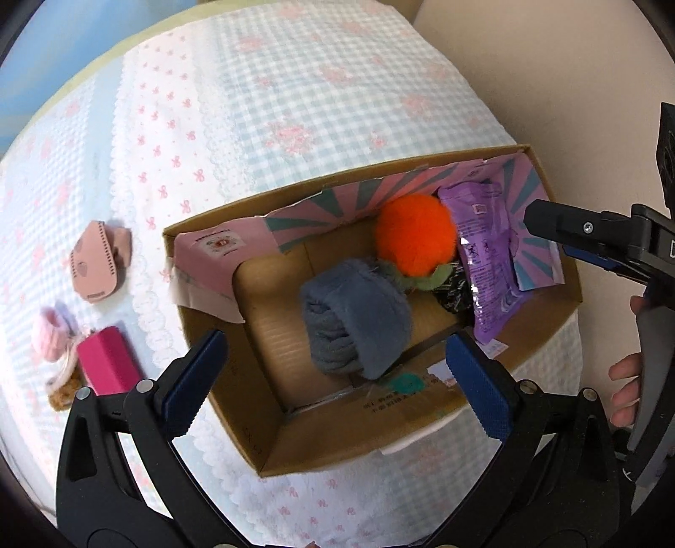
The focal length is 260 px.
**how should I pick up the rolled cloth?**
Close the jaws around the whole roll and lift gently so it doesn't unroll.

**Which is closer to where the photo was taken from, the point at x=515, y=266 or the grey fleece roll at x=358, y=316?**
the grey fleece roll at x=358, y=316

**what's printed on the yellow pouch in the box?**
the pouch is purple, not yellow

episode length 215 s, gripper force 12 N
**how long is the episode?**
215 s

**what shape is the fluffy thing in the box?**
round, like a ball

